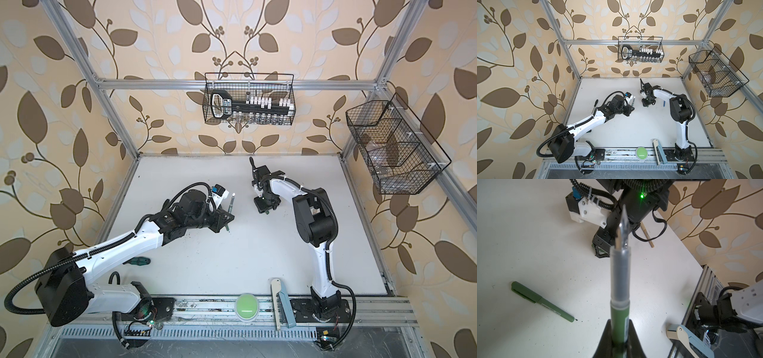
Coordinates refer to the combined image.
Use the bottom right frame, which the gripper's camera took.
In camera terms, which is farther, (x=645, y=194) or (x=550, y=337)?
(x=550, y=337)

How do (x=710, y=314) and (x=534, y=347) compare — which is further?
(x=710, y=314)

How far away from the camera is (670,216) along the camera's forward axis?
0.58 metres

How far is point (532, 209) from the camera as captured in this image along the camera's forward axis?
27.2cm

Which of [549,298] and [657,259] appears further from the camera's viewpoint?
[657,259]

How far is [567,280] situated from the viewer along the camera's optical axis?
24.6 centimetres

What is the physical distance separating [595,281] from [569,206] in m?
0.17

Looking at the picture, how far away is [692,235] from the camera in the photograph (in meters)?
0.55

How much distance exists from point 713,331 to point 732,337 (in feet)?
0.41

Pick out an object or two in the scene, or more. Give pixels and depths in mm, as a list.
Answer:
- capped green pen (541,301): 207 mm
- beige pen (647,234): 426 mm

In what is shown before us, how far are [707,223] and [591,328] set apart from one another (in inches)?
25.54

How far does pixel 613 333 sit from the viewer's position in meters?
0.07

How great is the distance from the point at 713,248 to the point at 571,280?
671 mm

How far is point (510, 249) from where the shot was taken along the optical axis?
222 mm

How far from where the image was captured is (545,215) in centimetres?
28.3

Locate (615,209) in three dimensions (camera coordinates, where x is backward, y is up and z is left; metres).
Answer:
(-0.186, 0.102, 0.008)

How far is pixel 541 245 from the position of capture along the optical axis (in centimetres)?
25.0

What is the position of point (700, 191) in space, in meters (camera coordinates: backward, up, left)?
(-0.452, 0.328, -0.368)
